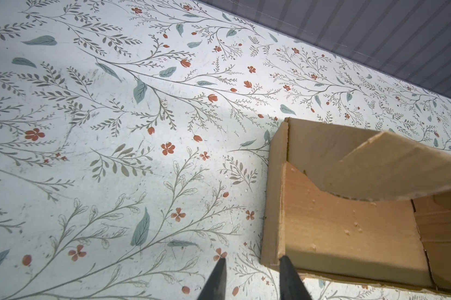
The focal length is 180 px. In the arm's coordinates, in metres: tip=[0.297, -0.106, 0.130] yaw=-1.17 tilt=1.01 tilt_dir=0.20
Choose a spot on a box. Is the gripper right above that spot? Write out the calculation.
Box: pixel (364, 229)
Going straight down, the gripper lands at: (217, 271)
Offset right in the picture ≈ 0.207 m
Offset up in the picture ≈ 0.048 m
Picture right, in the arm's axes = (cos(yaw), sin(yaw)) = (cos(-1.17), sin(-1.17)) = (0.390, -0.921)
Picture up, in the arm's axes = (-sin(yaw), cos(yaw)) = (0.921, 0.390)
Move = offset right × picture right + offset up × picture up = 0.207 × (0.390, -0.921) + 0.048 × (0.921, 0.390) = (0.125, -0.172) m
Goal = tip + move = (0.297, -0.106) + (0.125, -0.172) = (0.422, -0.278) m
Distance to move = √(0.125² + (-0.172)²) = 0.213 m
Lined up (within 0.02 m)? 0.213 ≥ 0.02, so no
